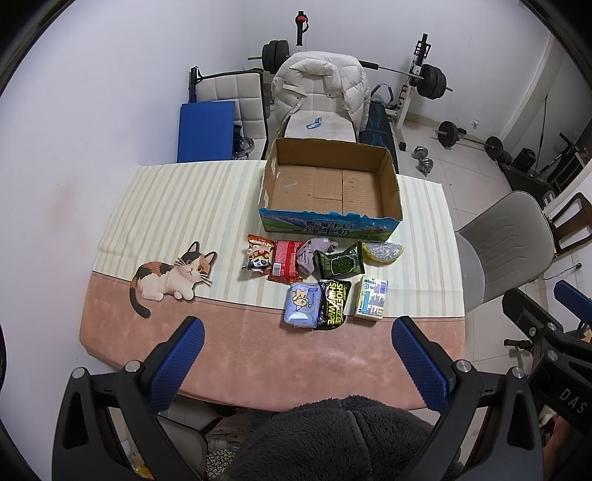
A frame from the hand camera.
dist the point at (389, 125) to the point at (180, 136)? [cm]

161.7 cm.

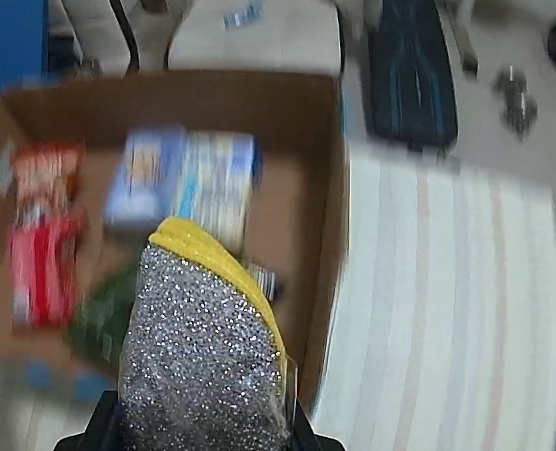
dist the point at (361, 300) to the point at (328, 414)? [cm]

8.6 cm.

